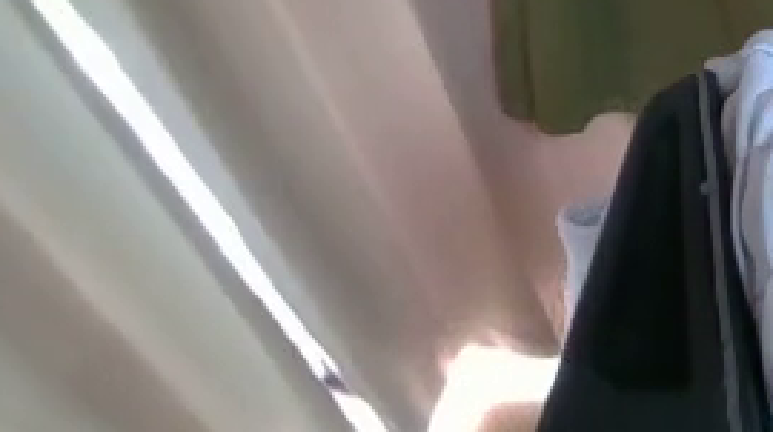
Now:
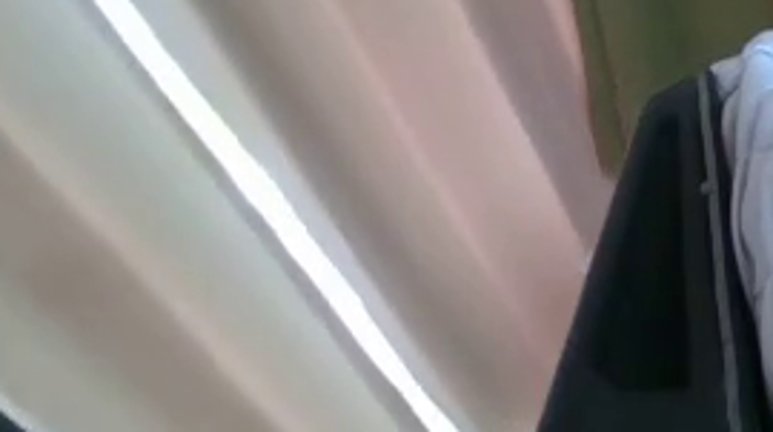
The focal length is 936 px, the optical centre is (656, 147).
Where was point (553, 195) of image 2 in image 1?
[455, 125]
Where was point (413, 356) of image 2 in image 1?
[288, 281]
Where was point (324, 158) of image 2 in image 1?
[203, 67]
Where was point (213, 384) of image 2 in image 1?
[60, 296]
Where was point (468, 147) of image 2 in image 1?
[366, 66]
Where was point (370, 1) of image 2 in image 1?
out of view
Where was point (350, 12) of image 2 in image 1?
out of view
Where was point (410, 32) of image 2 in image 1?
out of view
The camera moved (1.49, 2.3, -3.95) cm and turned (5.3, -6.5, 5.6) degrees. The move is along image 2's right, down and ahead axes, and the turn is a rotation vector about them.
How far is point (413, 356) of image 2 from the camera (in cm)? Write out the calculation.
Match in image 1: (288, 281)
Lens distortion: small
Without the rotation = (288, 281) rotated by (-5.3, 6.5, -5.6) degrees = (419, 394)
Parallax in y = 394 - 356 = 38 px
Pixels from centre = 394 - 147 = 247 px
Depth = (focal length * move down - pixels from centre * move ahead) / parallax = (936 * 2.3 - 247 * (-3.95)) / 38 = (2152.8 - (-975.65)) / 38 = 3128.45 / 38 = 82.3 cm
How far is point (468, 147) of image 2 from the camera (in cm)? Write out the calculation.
Match in image 1: (366, 66)
Lens distortion: small
Without the rotation = (366, 66) rotated by (-5.3, 6.5, -5.6) degrees = (477, 176)
Parallax in y = 176 - 147 = 29 px
Pixels from centre = 176 - 147 = 29 px
Depth = (focal length * move down - pixels from centre * move ahead) / parallax = (936 * 2.3 - 29 * (-3.95)) / 29 = (2152.8 - (-114.55)) / 29 = 2267.35 / 29 = 78.2 cm
